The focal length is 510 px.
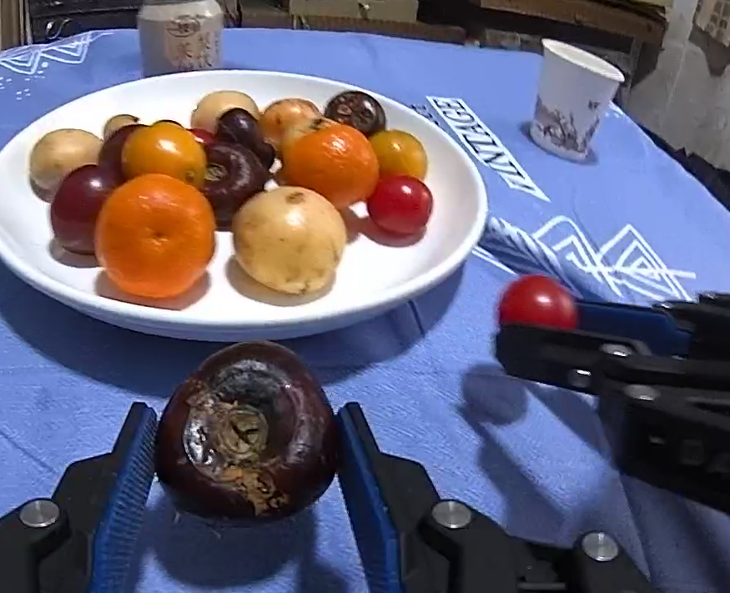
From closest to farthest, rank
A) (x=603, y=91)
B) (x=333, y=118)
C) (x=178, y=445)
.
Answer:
(x=178, y=445) → (x=333, y=118) → (x=603, y=91)

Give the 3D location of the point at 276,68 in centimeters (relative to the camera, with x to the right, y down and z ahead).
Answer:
(-7.3, -20.8, 43.1)

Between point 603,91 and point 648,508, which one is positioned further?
point 603,91

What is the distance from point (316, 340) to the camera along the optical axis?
0.671 feet

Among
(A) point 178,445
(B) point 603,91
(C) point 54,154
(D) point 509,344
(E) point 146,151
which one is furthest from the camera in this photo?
(B) point 603,91

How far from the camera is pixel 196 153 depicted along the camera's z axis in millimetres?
206

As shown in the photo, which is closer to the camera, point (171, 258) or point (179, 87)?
point (171, 258)

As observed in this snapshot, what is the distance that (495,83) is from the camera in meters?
0.506

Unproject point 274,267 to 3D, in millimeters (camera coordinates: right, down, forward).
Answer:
(-35, -11, 194)

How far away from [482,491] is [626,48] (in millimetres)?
1684

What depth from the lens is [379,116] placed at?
0.308m

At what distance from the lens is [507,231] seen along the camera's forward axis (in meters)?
0.266

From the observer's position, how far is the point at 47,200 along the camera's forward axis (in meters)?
0.229

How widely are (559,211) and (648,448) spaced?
25.5cm

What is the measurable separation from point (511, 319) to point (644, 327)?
50mm

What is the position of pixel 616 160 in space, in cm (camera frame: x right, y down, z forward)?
(23.9, -12.0, 42.2)

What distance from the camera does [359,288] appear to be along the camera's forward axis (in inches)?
8.65

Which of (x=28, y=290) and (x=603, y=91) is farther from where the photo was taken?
(x=603, y=91)

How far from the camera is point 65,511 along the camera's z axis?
0.221 ft

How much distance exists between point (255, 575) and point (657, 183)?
0.445 meters

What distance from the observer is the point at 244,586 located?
0.424 feet

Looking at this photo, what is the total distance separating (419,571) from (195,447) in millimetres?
58

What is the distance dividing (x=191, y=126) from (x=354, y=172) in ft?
0.423
